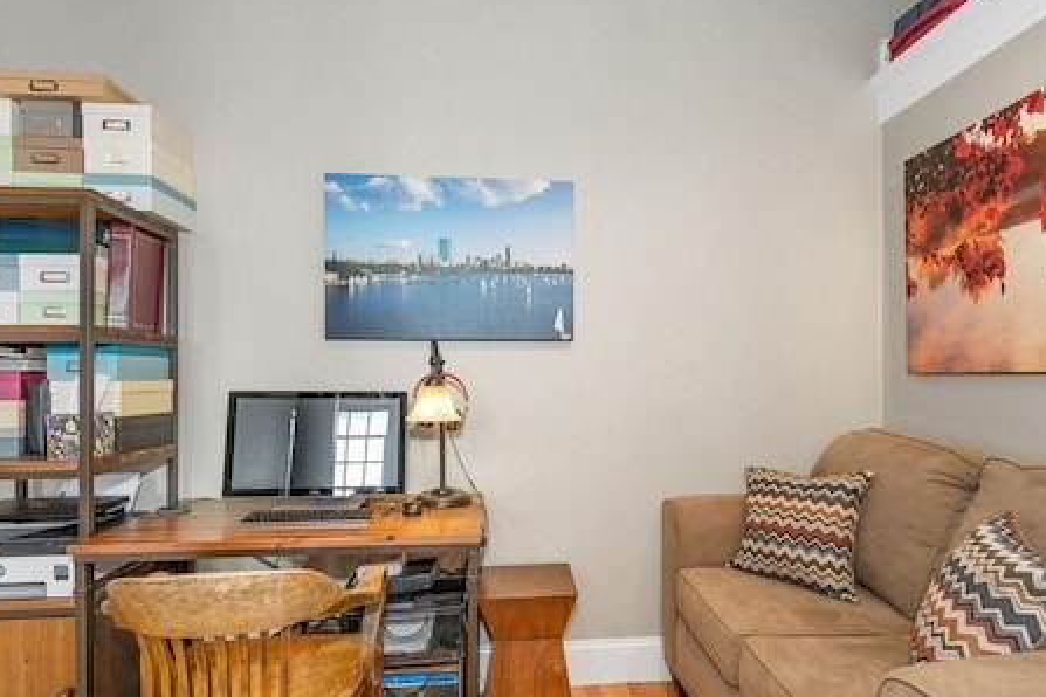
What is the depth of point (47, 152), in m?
2.025
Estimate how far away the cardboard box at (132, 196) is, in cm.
210.0
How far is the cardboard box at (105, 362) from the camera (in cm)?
201.2
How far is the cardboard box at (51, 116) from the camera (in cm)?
203.1
